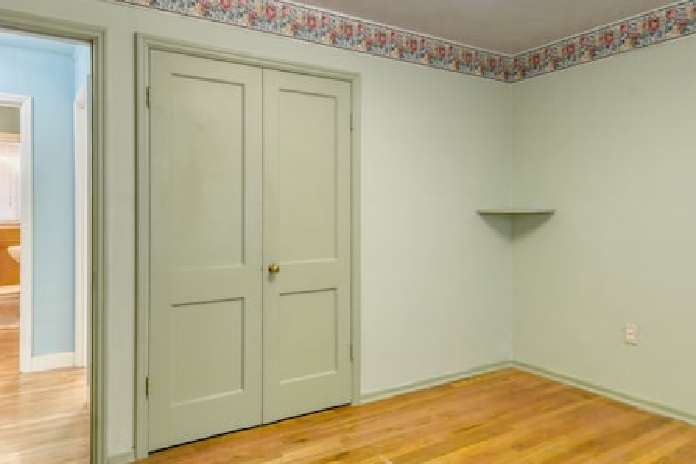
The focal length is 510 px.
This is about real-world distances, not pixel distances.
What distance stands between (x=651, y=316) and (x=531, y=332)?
0.92 m

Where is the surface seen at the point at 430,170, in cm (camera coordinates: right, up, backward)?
(58, 45, -370)

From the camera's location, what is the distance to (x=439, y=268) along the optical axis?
3785 mm

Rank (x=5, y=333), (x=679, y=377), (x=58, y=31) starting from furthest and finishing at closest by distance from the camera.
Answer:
(x=5, y=333), (x=679, y=377), (x=58, y=31)

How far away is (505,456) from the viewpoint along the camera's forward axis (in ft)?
8.90

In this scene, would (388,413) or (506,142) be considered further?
(506,142)

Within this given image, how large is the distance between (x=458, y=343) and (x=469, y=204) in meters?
1.04

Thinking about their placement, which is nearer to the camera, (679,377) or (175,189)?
(175,189)

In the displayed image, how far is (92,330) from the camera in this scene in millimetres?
2485

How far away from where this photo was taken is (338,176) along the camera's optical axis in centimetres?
325

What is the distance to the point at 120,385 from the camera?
2.52 metres

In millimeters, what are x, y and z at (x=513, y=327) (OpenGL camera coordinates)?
(1314, -760, -4256)

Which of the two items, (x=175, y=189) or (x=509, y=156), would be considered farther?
(x=509, y=156)

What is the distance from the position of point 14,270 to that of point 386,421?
5.03 meters

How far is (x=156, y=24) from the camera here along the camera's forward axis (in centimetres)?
253

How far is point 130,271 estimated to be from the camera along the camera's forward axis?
2509 millimetres

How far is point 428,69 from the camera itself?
3.66 meters

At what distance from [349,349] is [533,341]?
63.8 inches

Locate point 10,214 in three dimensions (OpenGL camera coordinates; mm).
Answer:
(-4048, 216, -5907)

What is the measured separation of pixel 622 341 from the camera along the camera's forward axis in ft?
11.6

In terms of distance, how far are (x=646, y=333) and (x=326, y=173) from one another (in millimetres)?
2272

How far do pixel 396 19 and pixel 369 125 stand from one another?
70 centimetres

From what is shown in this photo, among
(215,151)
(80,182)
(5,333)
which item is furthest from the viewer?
(5,333)
